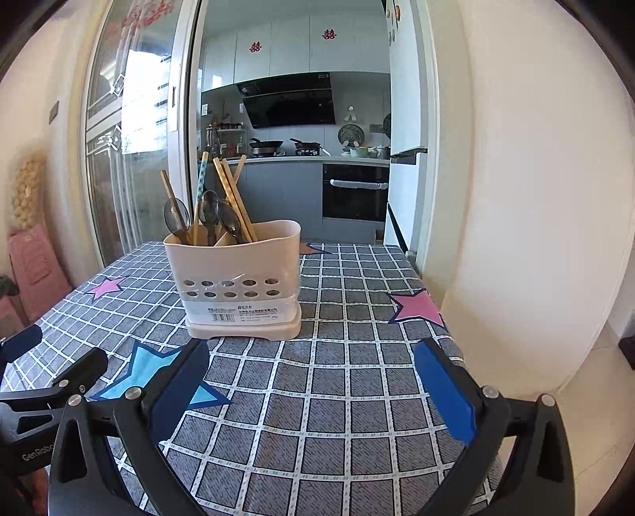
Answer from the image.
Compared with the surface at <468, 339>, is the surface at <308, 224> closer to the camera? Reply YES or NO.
NO
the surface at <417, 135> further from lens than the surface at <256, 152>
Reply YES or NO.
NO
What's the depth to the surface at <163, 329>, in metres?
around 0.30 m
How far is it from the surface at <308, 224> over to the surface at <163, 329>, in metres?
around 1.84 m
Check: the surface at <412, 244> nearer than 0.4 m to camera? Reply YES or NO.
NO
